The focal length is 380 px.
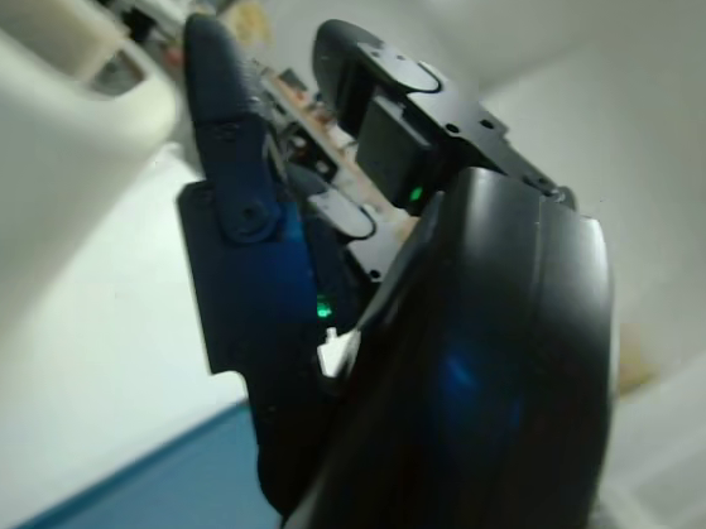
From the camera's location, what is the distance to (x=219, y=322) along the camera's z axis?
0.233 feet

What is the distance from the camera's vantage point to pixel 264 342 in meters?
0.071

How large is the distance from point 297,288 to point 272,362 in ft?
0.048

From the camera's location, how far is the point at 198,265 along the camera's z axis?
7.1 centimetres

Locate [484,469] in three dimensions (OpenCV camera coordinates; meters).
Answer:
(0.018, 0.028, 0.053)

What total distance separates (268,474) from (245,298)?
3.3 cm

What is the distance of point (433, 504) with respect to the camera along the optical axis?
53mm

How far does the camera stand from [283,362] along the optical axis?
0.072 m

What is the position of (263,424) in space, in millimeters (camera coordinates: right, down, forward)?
(-17, 30, 71)

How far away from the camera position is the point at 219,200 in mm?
71

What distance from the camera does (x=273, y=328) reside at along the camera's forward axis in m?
0.072

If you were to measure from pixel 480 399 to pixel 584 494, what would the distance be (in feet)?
0.069

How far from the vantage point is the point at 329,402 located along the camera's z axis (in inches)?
2.81

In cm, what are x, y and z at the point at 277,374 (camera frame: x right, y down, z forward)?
(-1.4, 2.1, 7.1)

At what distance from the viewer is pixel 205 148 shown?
0.235 ft
